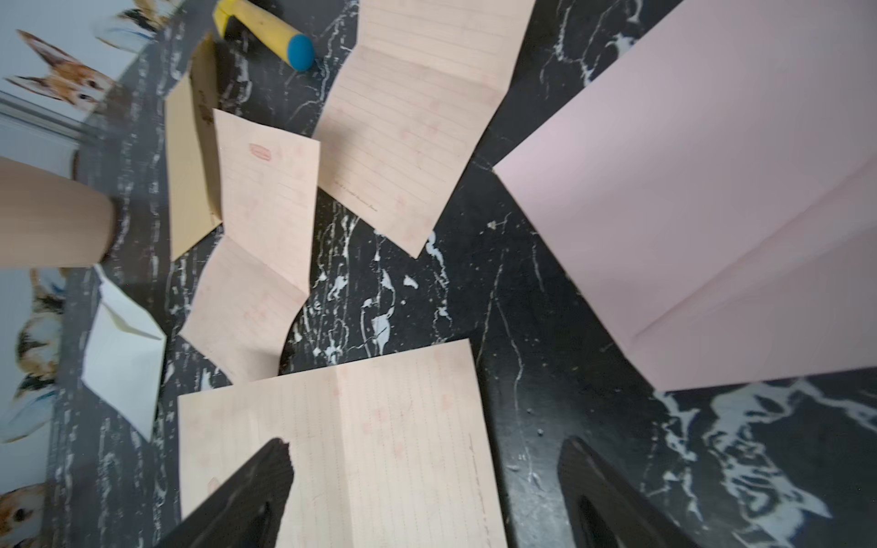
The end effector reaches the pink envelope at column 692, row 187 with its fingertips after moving 112 millimetres right, 62 millimetres up and 70 millimetres forward.
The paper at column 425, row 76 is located 204 millimetres from the end effector's fingertips.
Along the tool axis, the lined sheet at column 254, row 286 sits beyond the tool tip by 172 millimetres.
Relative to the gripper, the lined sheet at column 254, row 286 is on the left.
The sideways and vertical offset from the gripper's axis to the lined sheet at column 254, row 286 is 151 millimetres left and 38 millimetres down.
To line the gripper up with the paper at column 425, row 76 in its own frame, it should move 2 millimetres left and 108 millimetres up.
